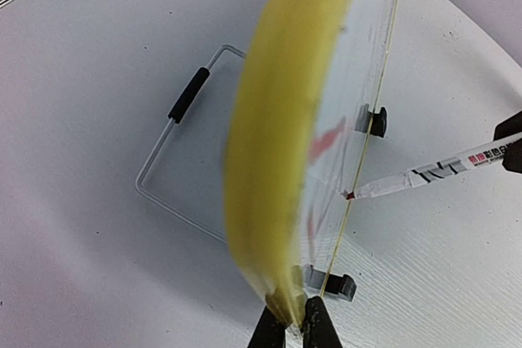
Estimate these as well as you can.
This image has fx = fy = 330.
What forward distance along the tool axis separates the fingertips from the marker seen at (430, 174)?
Around 0.067 m.
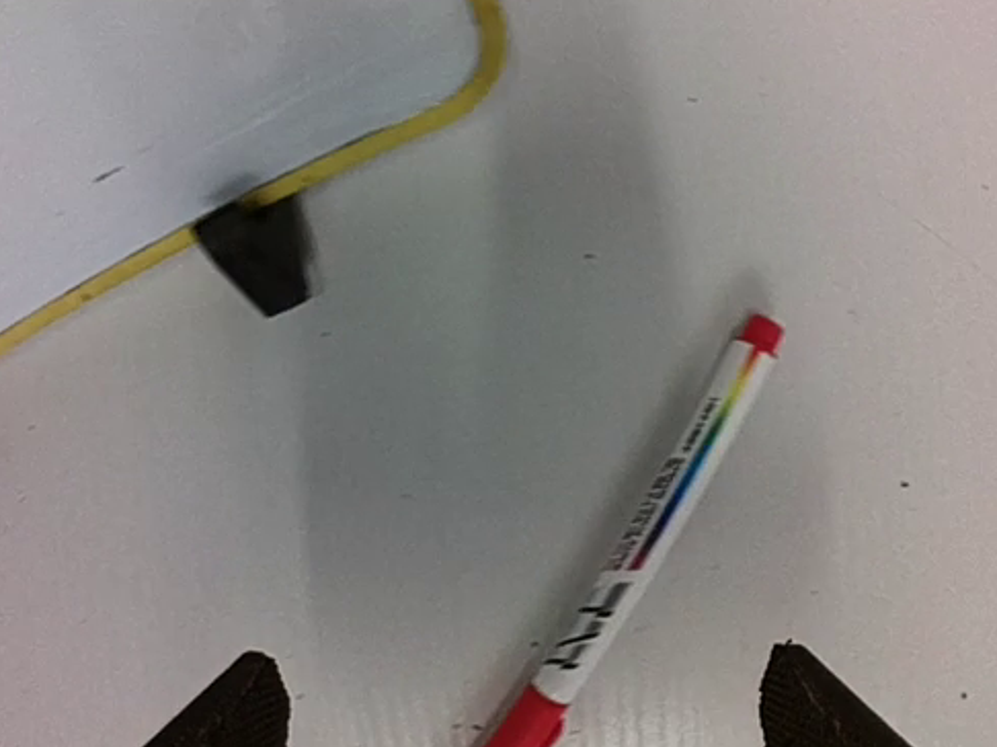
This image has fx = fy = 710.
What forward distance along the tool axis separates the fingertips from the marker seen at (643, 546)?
Around 0.058 m.
